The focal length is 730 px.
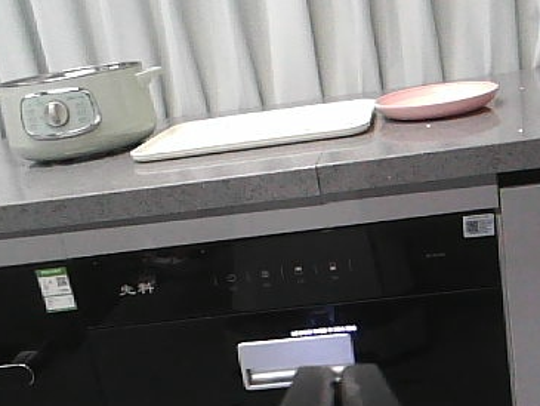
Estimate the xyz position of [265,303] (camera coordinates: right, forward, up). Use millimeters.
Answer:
(-6, 1020, -140)

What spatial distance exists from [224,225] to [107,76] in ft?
1.27

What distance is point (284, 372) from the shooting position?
104.8cm

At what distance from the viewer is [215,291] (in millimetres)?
1027

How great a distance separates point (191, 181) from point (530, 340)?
19.88 inches

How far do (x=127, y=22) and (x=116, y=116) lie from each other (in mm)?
419

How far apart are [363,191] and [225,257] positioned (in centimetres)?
21.2

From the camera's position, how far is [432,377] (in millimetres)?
1013

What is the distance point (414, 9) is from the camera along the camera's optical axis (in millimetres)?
1464

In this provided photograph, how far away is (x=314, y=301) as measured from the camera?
100.8cm

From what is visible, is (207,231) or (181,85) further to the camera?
(181,85)

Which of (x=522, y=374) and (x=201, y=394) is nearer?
(x=522, y=374)

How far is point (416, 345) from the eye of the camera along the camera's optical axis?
1.00m

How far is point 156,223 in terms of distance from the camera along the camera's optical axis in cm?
100.4

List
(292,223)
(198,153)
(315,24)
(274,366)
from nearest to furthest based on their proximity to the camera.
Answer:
(292,223), (274,366), (198,153), (315,24)

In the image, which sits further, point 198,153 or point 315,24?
point 315,24

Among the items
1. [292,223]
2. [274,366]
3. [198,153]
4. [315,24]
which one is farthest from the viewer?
[315,24]

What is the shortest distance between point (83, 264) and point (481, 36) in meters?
0.91

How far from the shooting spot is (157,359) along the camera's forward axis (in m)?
1.07

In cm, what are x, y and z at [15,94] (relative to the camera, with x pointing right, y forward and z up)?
(-40.0, 122.2, 17.1)

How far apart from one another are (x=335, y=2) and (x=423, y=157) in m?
0.70

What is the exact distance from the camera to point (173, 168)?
3.510 feet

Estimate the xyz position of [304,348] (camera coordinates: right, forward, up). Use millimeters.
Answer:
(48, 1031, -208)
